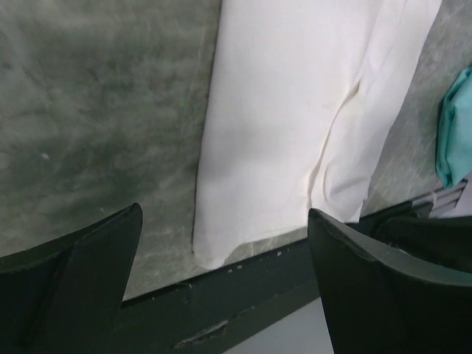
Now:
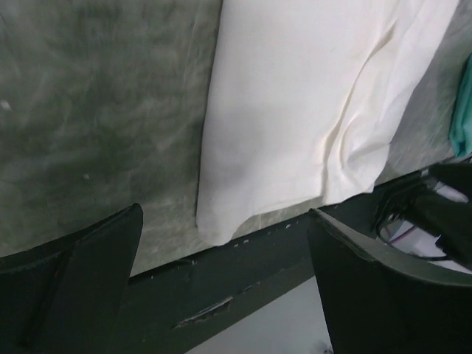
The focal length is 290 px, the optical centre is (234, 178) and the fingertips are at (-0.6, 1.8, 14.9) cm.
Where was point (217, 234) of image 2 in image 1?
[211, 258]
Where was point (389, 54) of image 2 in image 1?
[359, 103]
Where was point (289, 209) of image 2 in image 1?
[279, 237]
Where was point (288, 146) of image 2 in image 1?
[275, 181]
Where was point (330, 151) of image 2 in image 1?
[314, 185]
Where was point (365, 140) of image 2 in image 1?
[345, 175]
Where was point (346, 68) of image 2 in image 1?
[322, 116]
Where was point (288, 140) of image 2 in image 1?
[274, 176]
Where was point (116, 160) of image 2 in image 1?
[126, 195]
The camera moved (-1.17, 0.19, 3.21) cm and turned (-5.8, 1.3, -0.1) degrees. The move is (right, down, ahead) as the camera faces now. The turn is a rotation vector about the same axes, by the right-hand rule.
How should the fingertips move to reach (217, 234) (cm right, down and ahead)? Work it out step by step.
In image 1: (211, 258)
Lens distortion: small
With the camera's turn undone = (211, 258) rotated by (5.8, -1.3, 0.1) degrees = (205, 227)
Parallax in x = 205 - 217 = -12 px
Pixels from centre = 205 - 234 = -29 px
Depth = (focal length * move right - pixels from centre * move ahead) / parallax = (290 * (-1.17) - (-29) * 3.21) / (-12) = (-339.3 - (-93.09)) / (-12) = -246.21 / (-12) = 20.5 cm
Right of the camera = (x - centre x) * depth / focal length = (217 - 234) * 20.5 / 290 = -1.2 cm
Down from the camera = (y - centre y) * depth / focal length = (234 - 178) * 20.5 / 290 = 4.0 cm
Offset = (right, down, depth) - fingertips = (-1.2, 4.0, 20.5) - (-0.6, 1.8, 14.9) = (-0.6, 2.2, 5.6) cm
Between the fingers? no
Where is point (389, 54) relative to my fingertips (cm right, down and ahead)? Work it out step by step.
In image 1: (359, 103)
Lens distortion: small
With the camera's turn undone = (359, 103) rotated by (5.8, -1.3, 0.1) degrees = (355, 72)
Parallax in x = 355 - 389 = -34 px
Pixels from centre = 355 - 234 = 121 px
Depth = (focal length * move right - pixels from centre * move ahead) / parallax = (290 * (-1.17) - 121 * 3.21) / (-34) = (-339.3 - 388.41) / (-34) = -727.71 / (-34) = 21.4 cm
Right of the camera: about 11.6 cm
Down from the camera: about -9.3 cm
Offset = (right, down, depth) - fingertips = (11.6, -9.3, 21.4) - (-0.6, 1.8, 14.9) = (12.2, -11.1, 6.5) cm
Between the fingers? no
